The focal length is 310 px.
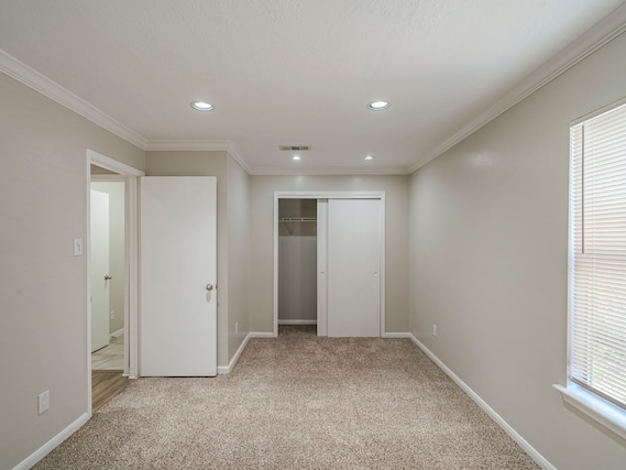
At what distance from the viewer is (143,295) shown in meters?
3.13

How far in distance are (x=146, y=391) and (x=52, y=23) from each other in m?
2.91

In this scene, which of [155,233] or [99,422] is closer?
[99,422]

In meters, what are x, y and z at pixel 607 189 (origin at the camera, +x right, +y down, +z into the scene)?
(1.46, -0.23, 1.56)

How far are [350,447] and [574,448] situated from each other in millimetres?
1271

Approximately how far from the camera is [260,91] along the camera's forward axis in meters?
2.13

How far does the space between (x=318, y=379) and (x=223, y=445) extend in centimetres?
126

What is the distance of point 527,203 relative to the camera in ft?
6.78

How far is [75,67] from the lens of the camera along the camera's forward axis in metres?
1.80

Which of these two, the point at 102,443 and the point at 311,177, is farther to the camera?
the point at 311,177

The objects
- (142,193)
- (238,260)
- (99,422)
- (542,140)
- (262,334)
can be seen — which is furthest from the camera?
(262,334)

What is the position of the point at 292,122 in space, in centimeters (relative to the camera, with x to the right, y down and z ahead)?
(-19, -100, 273)

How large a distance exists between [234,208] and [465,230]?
2.51 meters

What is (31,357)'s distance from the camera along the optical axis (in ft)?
6.11

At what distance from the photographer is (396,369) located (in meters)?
3.44

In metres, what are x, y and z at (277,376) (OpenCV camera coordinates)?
(-0.38, 1.50, 3.21)

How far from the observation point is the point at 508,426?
2254mm

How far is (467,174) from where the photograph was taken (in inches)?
115

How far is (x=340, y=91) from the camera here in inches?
84.3

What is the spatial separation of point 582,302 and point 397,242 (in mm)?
2952

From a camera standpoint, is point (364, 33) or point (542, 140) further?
point (542, 140)

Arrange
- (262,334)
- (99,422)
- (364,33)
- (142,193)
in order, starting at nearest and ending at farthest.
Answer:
(364,33) < (99,422) < (142,193) < (262,334)

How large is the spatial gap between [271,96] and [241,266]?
2378 millimetres
